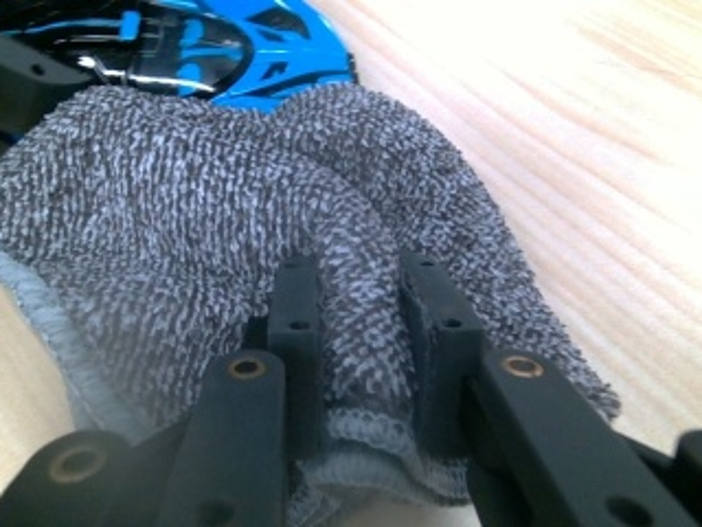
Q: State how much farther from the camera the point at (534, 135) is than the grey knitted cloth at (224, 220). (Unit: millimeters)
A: 69
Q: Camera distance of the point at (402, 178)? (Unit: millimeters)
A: 96
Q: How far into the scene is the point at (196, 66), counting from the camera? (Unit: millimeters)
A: 130
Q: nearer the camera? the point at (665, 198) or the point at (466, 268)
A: point at (466, 268)
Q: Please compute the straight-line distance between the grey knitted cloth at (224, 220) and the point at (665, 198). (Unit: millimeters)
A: 129
